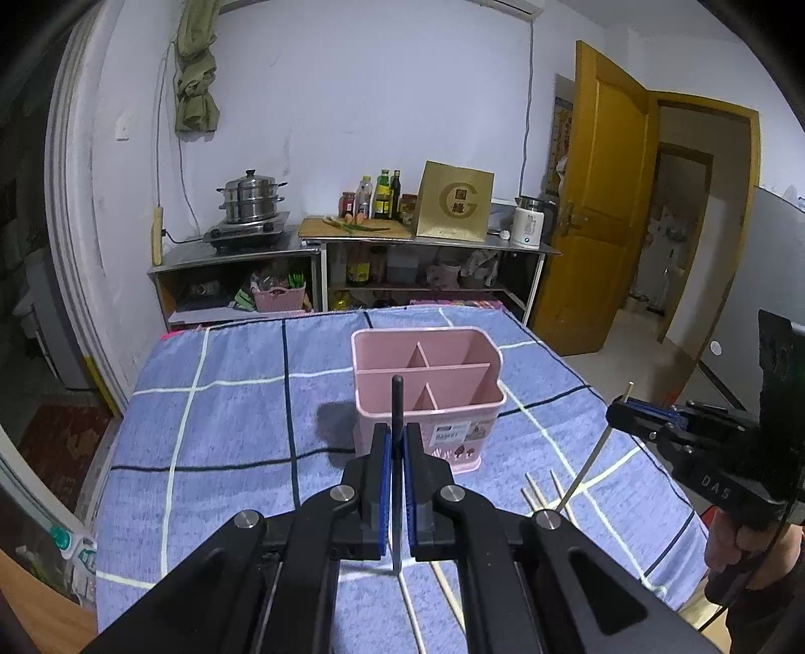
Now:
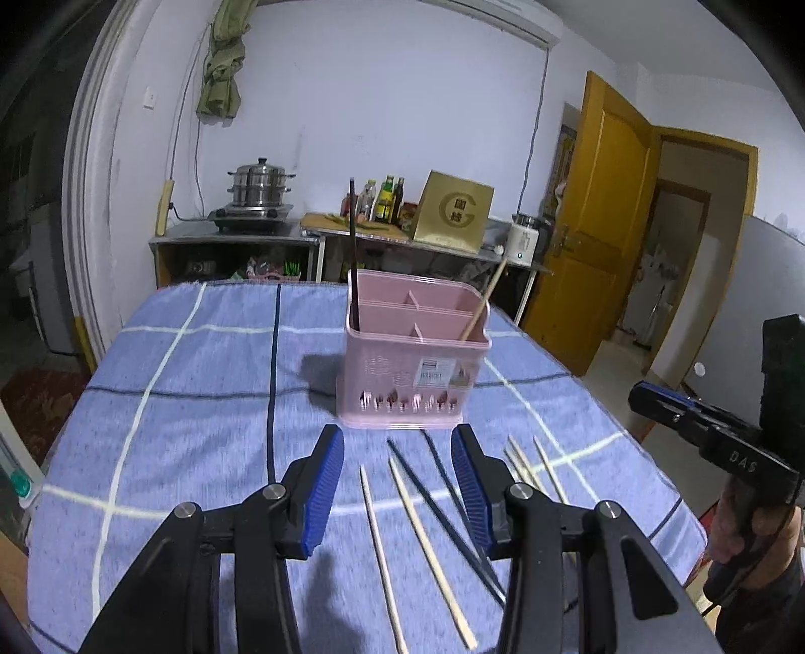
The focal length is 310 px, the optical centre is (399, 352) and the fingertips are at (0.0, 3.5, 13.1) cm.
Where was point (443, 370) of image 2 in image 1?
[458, 430]
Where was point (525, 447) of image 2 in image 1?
[542, 483]
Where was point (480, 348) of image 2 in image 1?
[495, 405]
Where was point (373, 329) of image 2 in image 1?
[383, 408]
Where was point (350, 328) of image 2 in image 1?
[361, 408]
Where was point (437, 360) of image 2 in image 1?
[451, 424]
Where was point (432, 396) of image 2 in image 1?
[449, 450]
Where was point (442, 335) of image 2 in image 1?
[454, 398]
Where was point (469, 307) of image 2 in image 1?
[480, 355]
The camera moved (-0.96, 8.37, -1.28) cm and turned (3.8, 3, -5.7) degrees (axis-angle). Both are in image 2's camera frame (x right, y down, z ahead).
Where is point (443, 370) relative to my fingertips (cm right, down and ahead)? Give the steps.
Same point in image 1: (458, 430)
Lens distortion: small
Without the rotation = (458, 430) rotated by (-3.8, -3, 5.7) degrees = (433, 456)
Parallax in y = 456 − 370 = 86 px
Pixels from centre = 456 − 352 = 104 px
Depth = (focal length × move down − pixels from centre × move ahead) / parallax = (310 × 8.37 − 104 × (-1.28)) / 86 = (2594.7 − (-133.12)) / 86 = 2727.82 / 86 = 31.7 cm
Right of the camera = (x − centre x) × depth / focal length = (443 − 399) × 31.7 / 310 = 4.5 cm
Down from the camera = (y − centre y) × depth / focal length = (370 − 352) × 31.7 / 310 = 1.8 cm
Offset = (right, down, depth) − fingertips = (4.5, 1.8, 31.7) − (0.0, 3.5, 13.1) = (4.5, -1.7, 18.6) cm
Between the fingers? no
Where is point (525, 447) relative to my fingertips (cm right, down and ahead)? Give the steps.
Same point in image 1: (542, 483)
Lens distortion: too large to triangulate
Estimated depth ≈ 33.5 cm
Right of the camera ≈ 15.0 cm
Down from the camera ≈ 11.4 cm
Offset = (right, down, depth) − fingertips = (15.0, 11.4, 33.5) − (0.0, 3.5, 13.1) = (15.0, 7.9, 20.4) cm
Between the fingers? no
